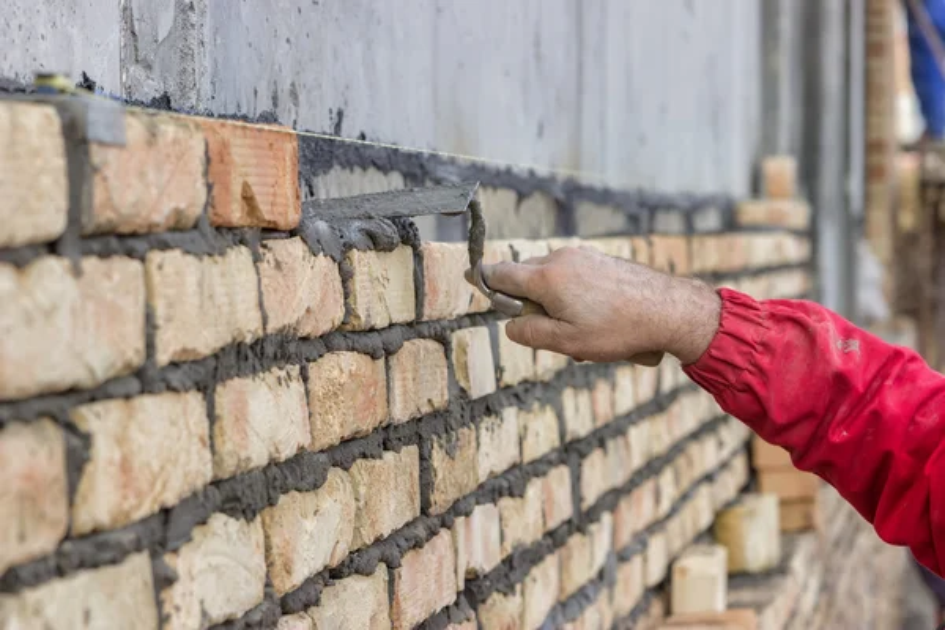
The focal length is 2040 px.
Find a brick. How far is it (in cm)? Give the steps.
Position in the image: (140, 457)
Opposite edges: (73, 520), (202, 399)
Apparent span = √((202 − 73)² + (520 − 399)²) = 177 px
Real span ≈ 10.8 cm
Depth = focal length × real span ÷ apparent span = 2040 × 10.8 ÷ 177 = 124.5 cm
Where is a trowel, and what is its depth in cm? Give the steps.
Position in the image: (440, 207)
Opposite edges: (311, 200), (660, 355)
Apparent span = √((660 − 311)² + (355 − 200)²) = 382 px
Real span ≈ 28.9 cm
Depth = focal length × real span ÷ apparent span = 2040 × 28.9 ÷ 382 = 154.3 cm
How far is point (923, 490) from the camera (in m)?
1.679
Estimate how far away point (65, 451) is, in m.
1.185
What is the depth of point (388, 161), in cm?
173.1
